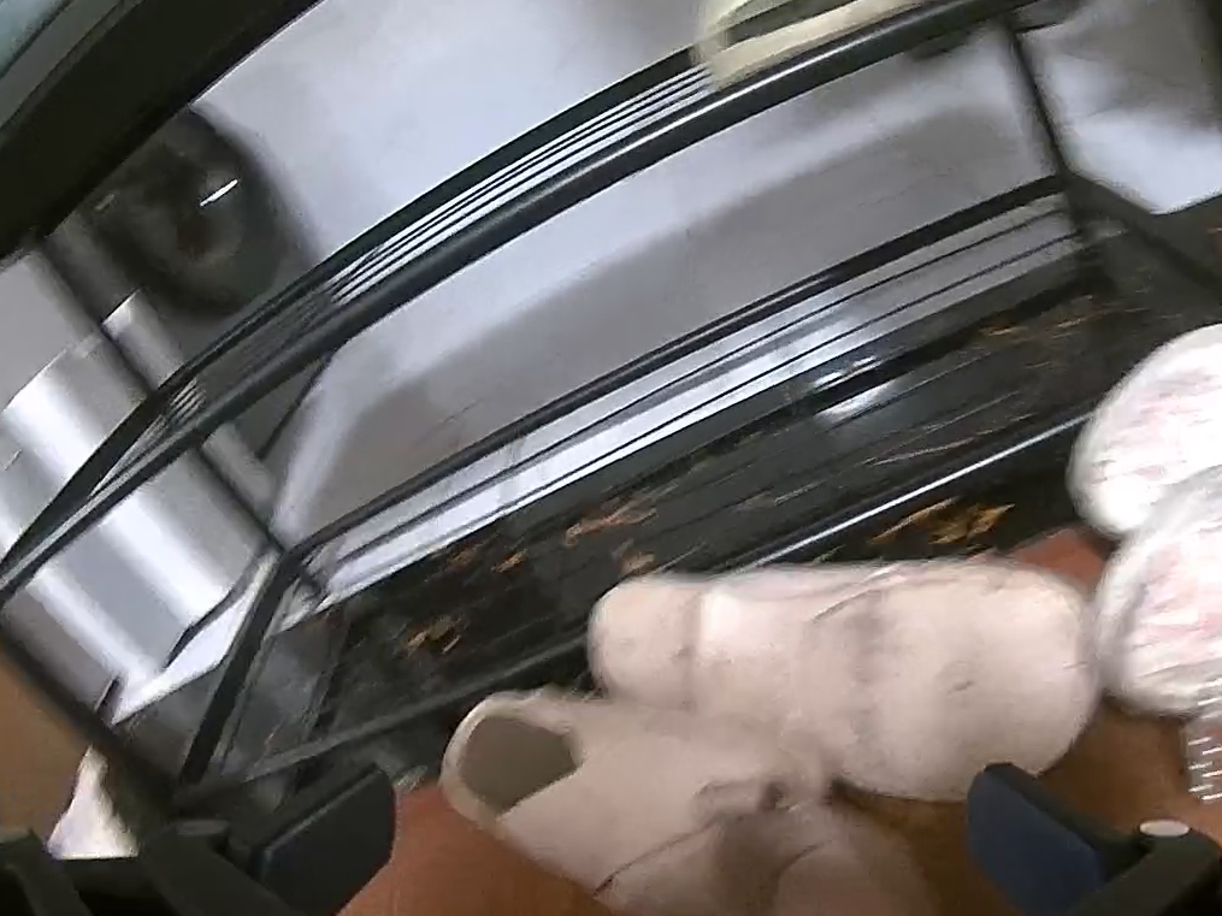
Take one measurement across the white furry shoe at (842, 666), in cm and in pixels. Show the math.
Real size ≈ 8.8 cm
Edges: (838, 566), (847, 782)
Size in the image = √((847 − 838)² + (782 − 566)²) = 216 px
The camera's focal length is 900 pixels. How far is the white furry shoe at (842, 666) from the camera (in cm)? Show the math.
Depth = focal length × real size / size in the image = 900 × 8.8 / 216 = 36.7 cm
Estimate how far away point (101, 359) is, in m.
0.811
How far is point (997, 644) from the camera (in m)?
0.317
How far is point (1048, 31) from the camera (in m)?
1.092
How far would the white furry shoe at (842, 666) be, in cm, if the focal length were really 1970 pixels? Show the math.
Depth = focal length × real size / size in the image = 1970 × 8.8 / 216 = 80.3 cm
